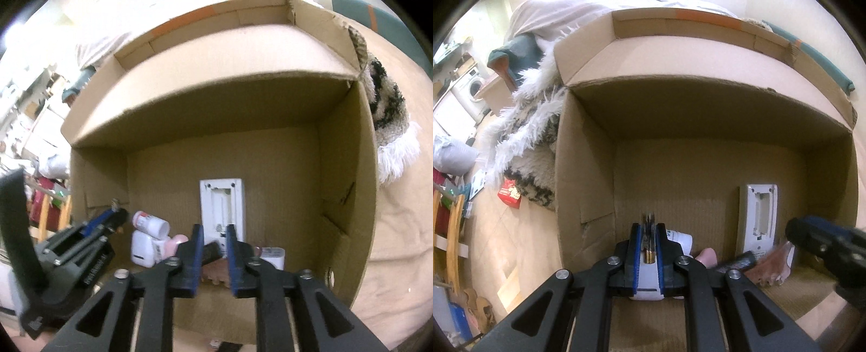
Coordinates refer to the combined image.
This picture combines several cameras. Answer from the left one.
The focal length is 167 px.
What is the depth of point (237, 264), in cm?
7.8
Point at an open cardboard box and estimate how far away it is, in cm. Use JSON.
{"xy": [346, 168], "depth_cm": 9.2}
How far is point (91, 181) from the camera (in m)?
0.176
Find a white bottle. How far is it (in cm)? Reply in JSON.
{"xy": [150, 226], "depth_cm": 19.9}
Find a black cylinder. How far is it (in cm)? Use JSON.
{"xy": [212, 253], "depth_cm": 14.5}
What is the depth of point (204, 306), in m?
0.135
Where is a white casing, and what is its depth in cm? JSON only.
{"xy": [222, 209], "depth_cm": 17.2}
